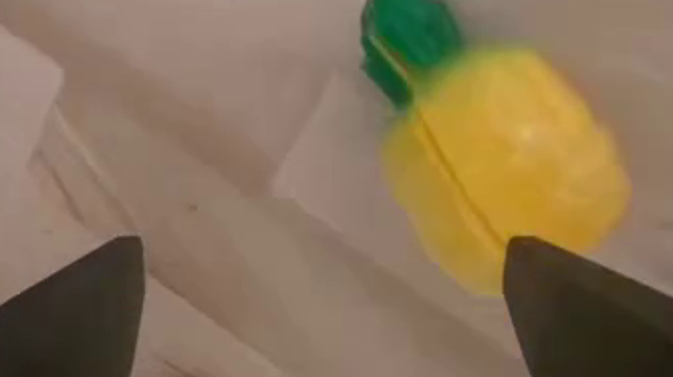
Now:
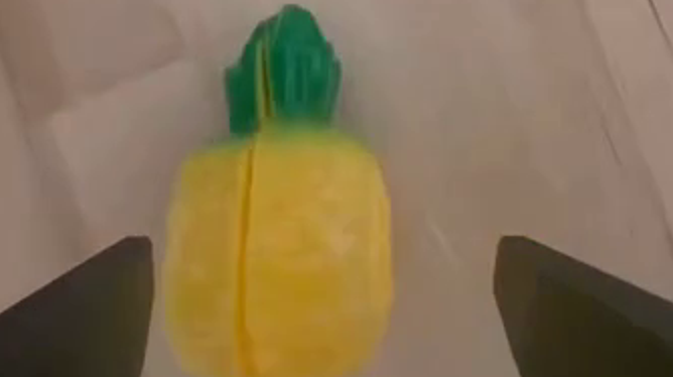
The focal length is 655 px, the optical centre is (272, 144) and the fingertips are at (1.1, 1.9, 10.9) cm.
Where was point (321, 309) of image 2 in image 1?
[556, 193]
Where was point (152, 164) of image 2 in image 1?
[364, 169]
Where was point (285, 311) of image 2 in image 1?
[530, 213]
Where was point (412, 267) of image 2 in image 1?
[622, 105]
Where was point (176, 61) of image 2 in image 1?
[328, 84]
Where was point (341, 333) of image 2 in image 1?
[587, 200]
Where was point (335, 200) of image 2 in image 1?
[504, 103]
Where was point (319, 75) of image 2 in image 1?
[428, 20]
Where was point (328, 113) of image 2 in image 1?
[456, 40]
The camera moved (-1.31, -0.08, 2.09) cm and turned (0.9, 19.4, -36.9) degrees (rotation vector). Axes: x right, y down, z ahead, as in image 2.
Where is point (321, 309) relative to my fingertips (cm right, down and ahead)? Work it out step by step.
In image 1: (556, 193)
Lens distortion: small
Without the rotation = (556, 193) rotated by (-0.9, -19.4, 36.9) degrees = (251, 283)
Disparity in x = 251 − 321 = -70 px
Pixels from centre = 251 − 272 = -21 px
Depth = (focal length × move right − pixels from centre × move ahead) ÷ disparity = (655 × (-1.31) − (-21) × 2.09) ÷ (-70) = (-858.05 − (-43.89)) ÷ (-70) = -814.16 ÷ (-70) = 11.6 cm
Right of the camera = (x − centre x) × depth ÷ focal length = (321 − 272) × 11.6 ÷ 655 = 0.9 cm
Down from the camera = (y − centre y) × depth ÷ focal length = (309 − 144) × 11.6 ÷ 655 = 2.9 cm
Offset = (right, down, depth) − fingertips = (0.9, 2.9, 11.6) − (1.1, 1.9, 10.9) = (-0.2, 1.0, 0.7) cm
Between the fingers? maybe
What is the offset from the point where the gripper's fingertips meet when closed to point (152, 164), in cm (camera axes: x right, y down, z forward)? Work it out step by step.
In image 1: (364, 169)
Lens distortion: small
Without the rotation = (364, 169) rotated by (-0.9, -19.4, 36.9) degrees = (118, 160)
Disparity in x = 118 − 152 = -34 px
Pixels from centre = 118 − 272 = -154 px
Depth = (focal length × move right − pixels from centre × move ahead) ÷ disparity = (655 × (-1.31) − (-154) × 2.09) ÷ (-34) = (-858.05 − (-321.86)) ÷ (-34) = -536.19 ÷ (-34) = 15.8 cm
Right of the camera = (x − centre x) × depth ÷ focal length = (152 − 272) × 15.8 ÷ 655 = -2.9 cm
Down from the camera = (y − centre y) × depth ÷ focal length = (164 − 144) × 15.8 ÷ 655 = 0.5 cm
Offset = (right, down, depth) − fingertips = (-2.9, 0.5, 15.8) − (1.1, 1.9, 10.9) = (-4.0, -1.4, 4.9) cm
Between the fingers? no
